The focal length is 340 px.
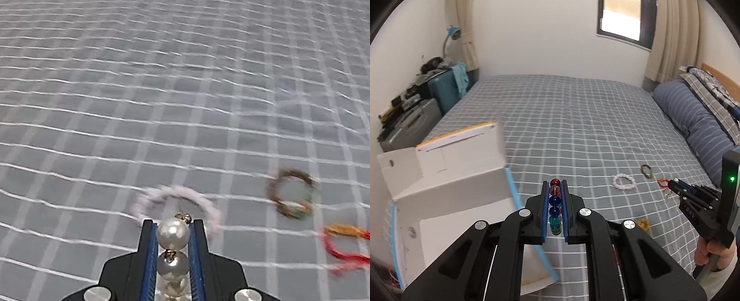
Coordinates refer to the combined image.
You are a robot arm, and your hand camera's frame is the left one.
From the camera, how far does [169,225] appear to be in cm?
11.3

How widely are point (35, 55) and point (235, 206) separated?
0.453m

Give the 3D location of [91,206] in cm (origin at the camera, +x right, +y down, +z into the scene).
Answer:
(-9.2, 5.7, 32.6)

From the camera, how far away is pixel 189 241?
11.0cm

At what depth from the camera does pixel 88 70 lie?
1.697 feet

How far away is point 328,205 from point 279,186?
2.27 inches

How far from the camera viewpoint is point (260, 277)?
0.902ft

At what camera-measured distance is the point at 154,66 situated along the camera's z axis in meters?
0.529

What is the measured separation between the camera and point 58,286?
261 millimetres

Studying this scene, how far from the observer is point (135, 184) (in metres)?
0.351

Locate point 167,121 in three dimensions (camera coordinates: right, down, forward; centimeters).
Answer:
(-2.3, -3.7, 43.1)

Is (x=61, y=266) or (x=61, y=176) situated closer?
(x=61, y=266)

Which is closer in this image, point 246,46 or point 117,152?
point 117,152

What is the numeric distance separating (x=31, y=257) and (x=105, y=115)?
0.215m

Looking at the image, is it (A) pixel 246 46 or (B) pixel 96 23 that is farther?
(B) pixel 96 23

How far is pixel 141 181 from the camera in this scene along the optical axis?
1.162 feet

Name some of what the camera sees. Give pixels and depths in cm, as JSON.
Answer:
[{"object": "bed", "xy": [168, 54], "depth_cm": 55.4}]

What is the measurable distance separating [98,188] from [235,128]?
0.185 m
